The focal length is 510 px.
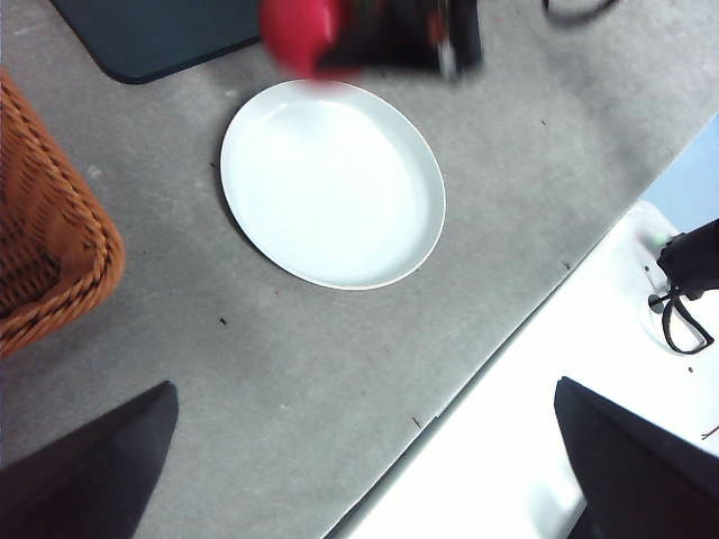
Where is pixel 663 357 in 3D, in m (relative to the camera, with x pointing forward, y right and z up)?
(0.495, 0.285, -0.085)

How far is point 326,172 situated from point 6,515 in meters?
0.372

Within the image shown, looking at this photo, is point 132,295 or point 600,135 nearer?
point 132,295

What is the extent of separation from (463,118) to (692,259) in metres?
0.268

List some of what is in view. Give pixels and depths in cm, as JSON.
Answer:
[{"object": "tomato", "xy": [294, 28], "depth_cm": 28.5}, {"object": "white-looking plate", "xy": [331, 185], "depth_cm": 42.2}]

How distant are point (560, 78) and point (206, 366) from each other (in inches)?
19.59

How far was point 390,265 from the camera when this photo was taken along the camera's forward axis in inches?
16.39

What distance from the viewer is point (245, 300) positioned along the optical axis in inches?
14.46

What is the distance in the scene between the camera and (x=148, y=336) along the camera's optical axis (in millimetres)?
336

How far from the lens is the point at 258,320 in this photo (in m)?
0.366

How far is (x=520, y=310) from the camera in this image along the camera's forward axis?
0.453 meters

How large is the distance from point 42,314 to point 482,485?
31.3cm

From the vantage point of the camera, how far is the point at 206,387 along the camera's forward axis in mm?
338

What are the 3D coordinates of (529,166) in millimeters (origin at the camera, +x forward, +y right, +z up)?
(519, 164, 105)

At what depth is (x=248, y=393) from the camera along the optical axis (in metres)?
0.347

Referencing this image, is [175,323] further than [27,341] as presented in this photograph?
Yes

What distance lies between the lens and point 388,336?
399 mm

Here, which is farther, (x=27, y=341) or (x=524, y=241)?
(x=524, y=241)
